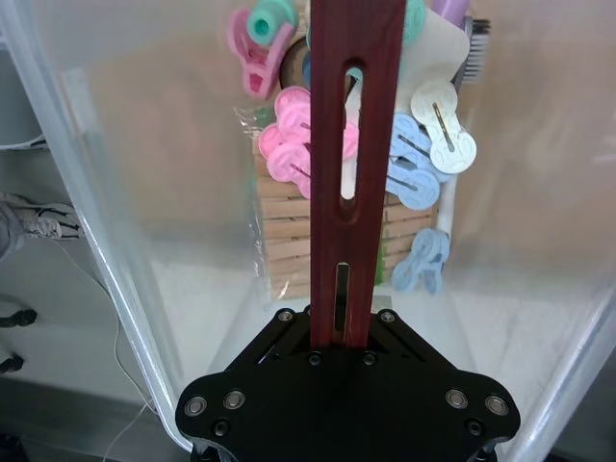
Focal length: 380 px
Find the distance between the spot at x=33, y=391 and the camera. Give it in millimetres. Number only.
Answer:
1642
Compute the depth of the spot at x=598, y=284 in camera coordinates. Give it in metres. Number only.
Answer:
0.374
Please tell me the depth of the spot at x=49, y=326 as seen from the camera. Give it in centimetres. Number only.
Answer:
140.0
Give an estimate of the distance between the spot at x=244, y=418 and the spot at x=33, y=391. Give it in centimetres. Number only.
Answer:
204.3
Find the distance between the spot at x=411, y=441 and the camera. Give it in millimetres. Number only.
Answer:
98
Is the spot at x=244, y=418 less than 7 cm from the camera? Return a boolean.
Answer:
false
